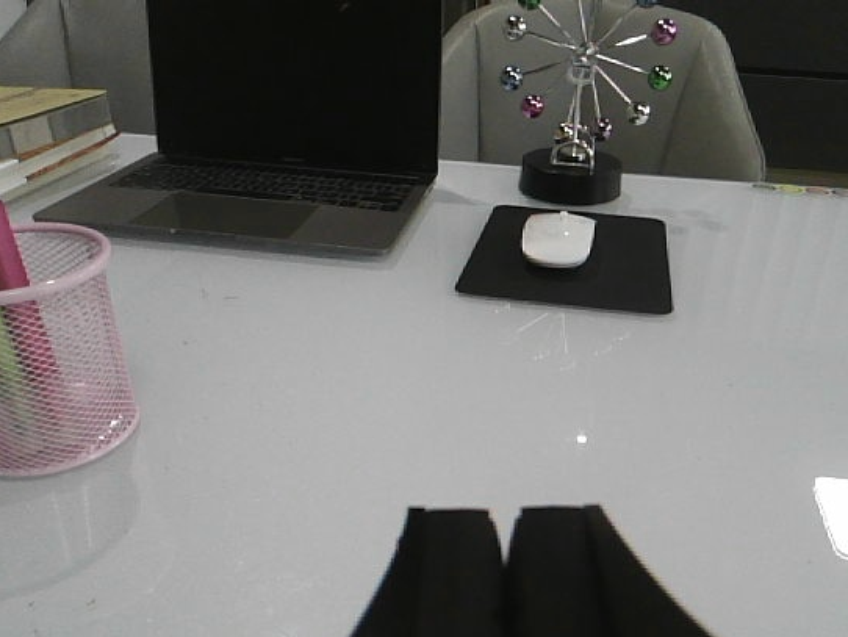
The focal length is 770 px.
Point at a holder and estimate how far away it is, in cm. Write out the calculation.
Location: (68, 407)
Edge pixels: (68, 226), (68, 468)
Span in the image = 468 − 226 = 242 px
True span ≈ 12.3 cm
Depth = focal length × true span ÷ span in the image = 770 × 12.3 ÷ 242 = 39.1 cm
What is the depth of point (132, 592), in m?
0.32
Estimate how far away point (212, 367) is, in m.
0.47
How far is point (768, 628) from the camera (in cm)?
31.5
